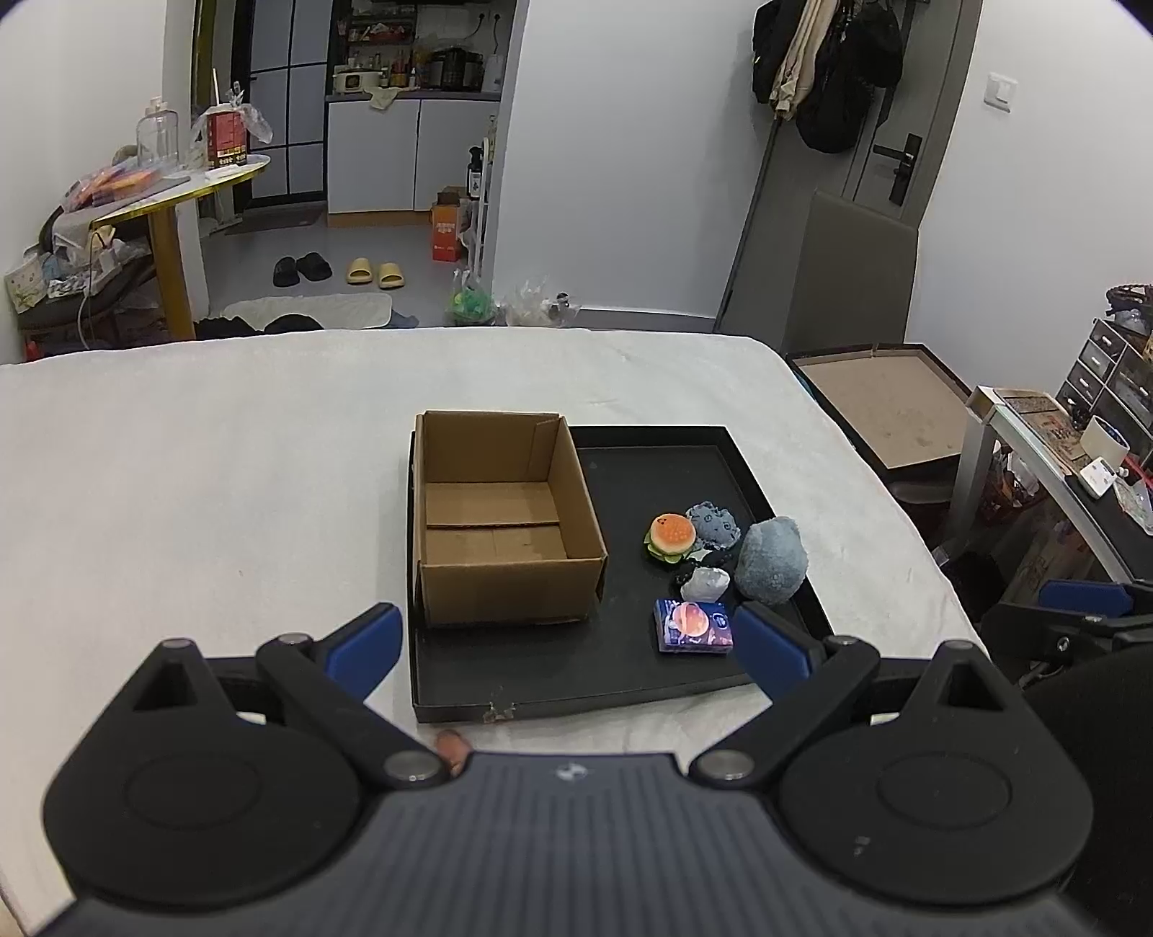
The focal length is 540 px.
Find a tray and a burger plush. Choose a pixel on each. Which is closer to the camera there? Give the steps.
Tray: at (486, 672), depth ≈ 42.4 cm
Burger plush: at (670, 538), depth ≈ 53.0 cm
Depths: 42.4 < 53.0
Closer: tray
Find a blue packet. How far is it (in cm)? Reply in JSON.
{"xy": [686, 625], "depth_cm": 46.3}
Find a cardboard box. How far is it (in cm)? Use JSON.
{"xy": [506, 532], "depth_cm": 53.2}
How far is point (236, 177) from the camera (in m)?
0.783
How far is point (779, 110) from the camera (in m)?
1.167
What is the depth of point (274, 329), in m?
1.199
